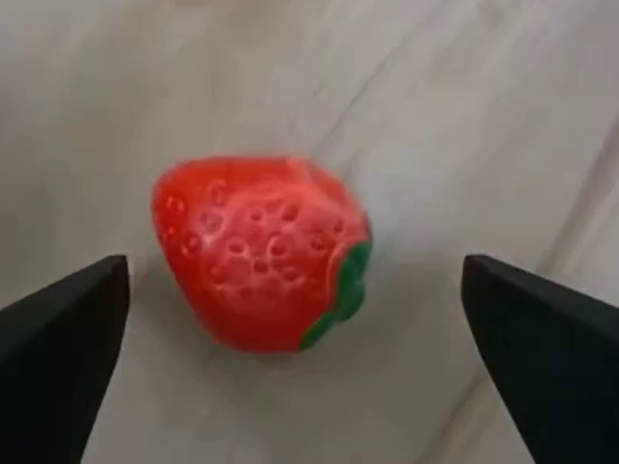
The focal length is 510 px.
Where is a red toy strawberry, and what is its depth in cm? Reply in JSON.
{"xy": [261, 258], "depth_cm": 9.3}
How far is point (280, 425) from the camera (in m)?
0.115
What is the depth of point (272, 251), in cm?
9.3
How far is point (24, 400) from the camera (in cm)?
6.6
